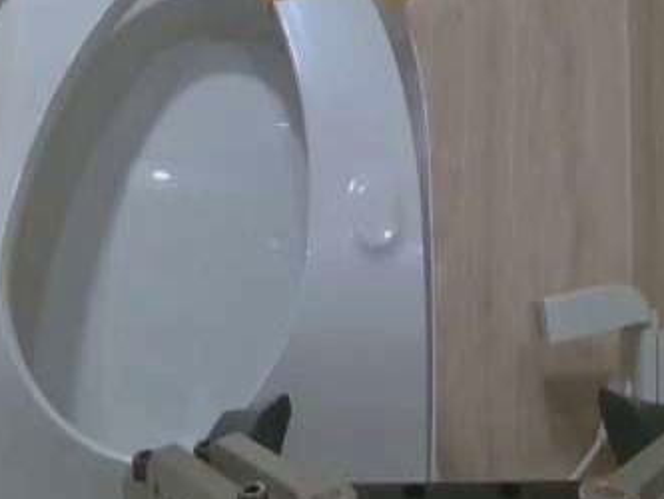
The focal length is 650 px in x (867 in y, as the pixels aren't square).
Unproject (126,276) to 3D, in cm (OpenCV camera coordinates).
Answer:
(-15.6, 1.5, 52.7)

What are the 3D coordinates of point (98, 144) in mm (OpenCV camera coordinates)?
(-177, -61, 525)

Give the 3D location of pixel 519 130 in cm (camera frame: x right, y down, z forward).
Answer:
(24.1, -11.5, 80.6)

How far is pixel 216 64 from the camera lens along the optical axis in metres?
0.571

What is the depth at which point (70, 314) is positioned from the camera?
19.91 inches

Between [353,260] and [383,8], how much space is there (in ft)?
0.608

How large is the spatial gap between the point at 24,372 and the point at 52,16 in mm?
209

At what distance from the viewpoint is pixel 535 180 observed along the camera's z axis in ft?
2.601

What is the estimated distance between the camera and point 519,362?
75.7 cm

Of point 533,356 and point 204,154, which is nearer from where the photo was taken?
point 204,154

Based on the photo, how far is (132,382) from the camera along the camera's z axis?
1.654 feet

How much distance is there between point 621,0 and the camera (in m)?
0.823

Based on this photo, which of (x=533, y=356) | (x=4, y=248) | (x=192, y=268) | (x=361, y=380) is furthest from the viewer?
(x=533, y=356)

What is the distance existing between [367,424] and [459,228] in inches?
17.03

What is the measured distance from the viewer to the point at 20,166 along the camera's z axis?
0.476 m

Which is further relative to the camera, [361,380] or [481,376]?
[481,376]

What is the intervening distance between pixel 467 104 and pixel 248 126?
0.362 meters

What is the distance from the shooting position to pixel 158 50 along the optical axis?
0.555 m

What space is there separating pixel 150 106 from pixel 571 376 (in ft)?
1.693

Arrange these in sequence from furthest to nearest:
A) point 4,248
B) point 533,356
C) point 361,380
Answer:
point 533,356 > point 4,248 > point 361,380

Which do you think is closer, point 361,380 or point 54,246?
point 361,380

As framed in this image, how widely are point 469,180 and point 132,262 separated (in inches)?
16.94

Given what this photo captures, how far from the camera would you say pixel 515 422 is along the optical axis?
0.745 m
